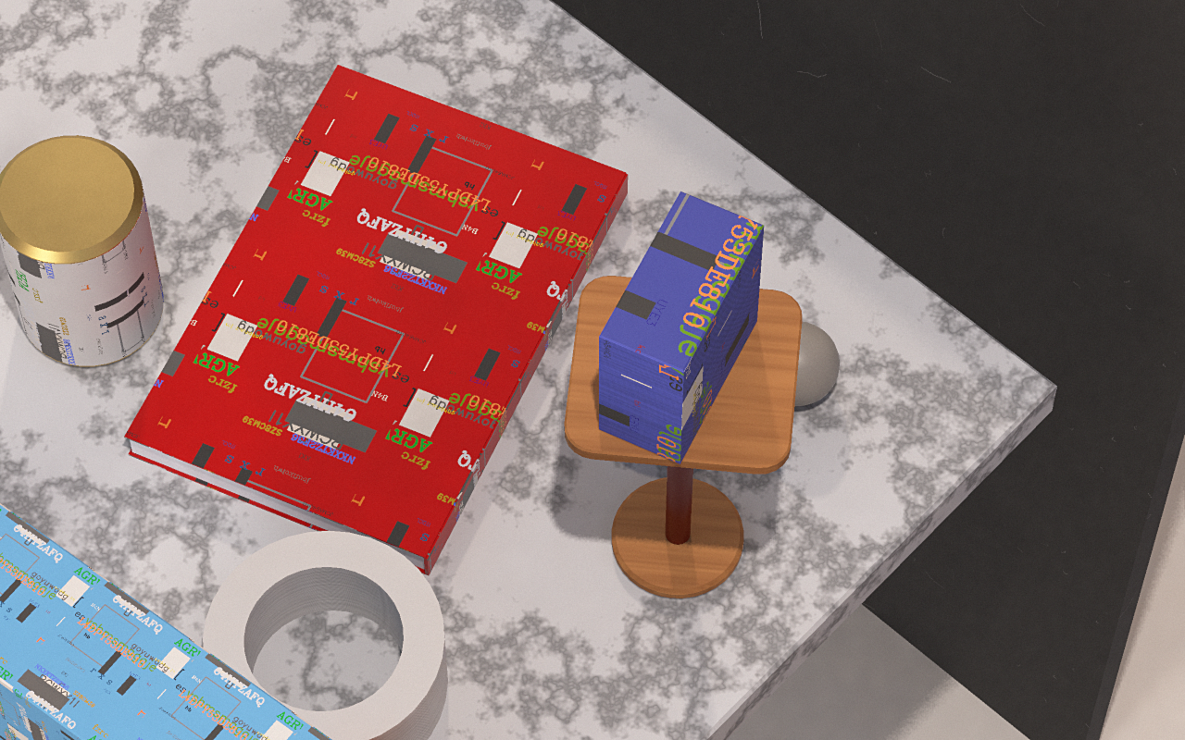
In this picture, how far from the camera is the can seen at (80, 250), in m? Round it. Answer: 1.9 meters
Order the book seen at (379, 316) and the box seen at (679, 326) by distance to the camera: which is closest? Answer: the box
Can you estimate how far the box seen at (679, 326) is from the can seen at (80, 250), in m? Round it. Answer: 0.3 meters
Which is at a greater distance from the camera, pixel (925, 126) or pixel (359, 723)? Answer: pixel (925, 126)
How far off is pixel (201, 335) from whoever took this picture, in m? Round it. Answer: 1.9 meters
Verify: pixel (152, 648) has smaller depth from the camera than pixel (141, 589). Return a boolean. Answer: true
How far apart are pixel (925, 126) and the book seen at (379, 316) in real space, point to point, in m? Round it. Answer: 0.4 meters
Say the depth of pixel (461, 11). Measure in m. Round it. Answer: 2.1 meters
